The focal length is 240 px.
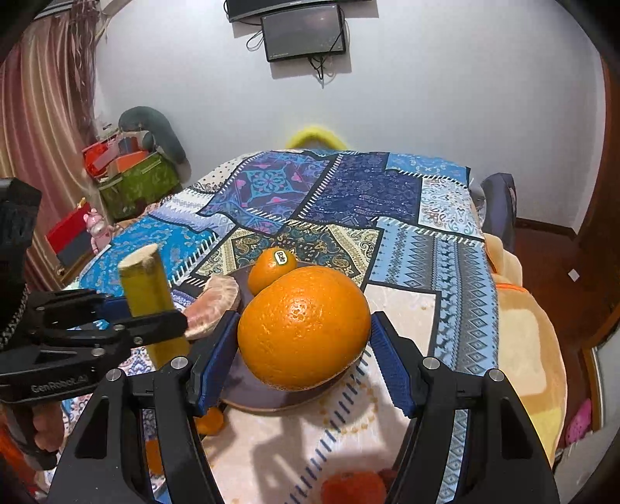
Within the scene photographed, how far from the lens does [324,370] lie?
0.302 ft

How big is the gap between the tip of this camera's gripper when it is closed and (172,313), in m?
0.082

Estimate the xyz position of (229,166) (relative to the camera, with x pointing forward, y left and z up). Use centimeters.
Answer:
(54.0, 18.1, 22.0)

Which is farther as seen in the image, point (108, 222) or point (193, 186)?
point (108, 222)

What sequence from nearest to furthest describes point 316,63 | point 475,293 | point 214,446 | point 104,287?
point 214,446
point 475,293
point 104,287
point 316,63

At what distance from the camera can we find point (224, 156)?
1.363m

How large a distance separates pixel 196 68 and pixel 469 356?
5.431 ft

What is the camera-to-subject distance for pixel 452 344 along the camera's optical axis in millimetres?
203

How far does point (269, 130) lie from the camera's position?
1.206m

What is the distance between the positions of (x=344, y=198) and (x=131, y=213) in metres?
1.435

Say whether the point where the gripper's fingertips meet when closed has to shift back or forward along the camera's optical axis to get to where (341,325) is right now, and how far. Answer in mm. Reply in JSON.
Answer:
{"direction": "back", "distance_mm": 34}

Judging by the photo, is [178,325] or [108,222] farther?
[108,222]

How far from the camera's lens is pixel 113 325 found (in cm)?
9.7

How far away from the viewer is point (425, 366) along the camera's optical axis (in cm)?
7.0

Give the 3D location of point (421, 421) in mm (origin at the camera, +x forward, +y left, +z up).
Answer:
(49, -33, -46)

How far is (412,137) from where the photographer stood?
3.451ft

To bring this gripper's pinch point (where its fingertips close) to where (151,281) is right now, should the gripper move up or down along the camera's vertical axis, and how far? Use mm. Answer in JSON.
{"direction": "up", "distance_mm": 21}

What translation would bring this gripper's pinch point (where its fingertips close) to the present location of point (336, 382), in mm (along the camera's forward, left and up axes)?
(73, -30, -82)

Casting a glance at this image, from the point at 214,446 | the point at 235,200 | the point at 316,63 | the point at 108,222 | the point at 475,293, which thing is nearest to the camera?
the point at 214,446

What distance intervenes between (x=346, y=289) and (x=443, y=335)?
182 mm

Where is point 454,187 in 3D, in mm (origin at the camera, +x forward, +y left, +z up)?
(388, -295, 137)

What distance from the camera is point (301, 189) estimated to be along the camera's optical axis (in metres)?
0.482

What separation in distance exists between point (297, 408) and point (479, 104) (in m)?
1.438

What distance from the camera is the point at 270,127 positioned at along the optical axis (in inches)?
46.98

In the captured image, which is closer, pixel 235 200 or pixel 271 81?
pixel 235 200

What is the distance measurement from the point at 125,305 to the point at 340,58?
1277 millimetres

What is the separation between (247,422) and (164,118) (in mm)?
1651
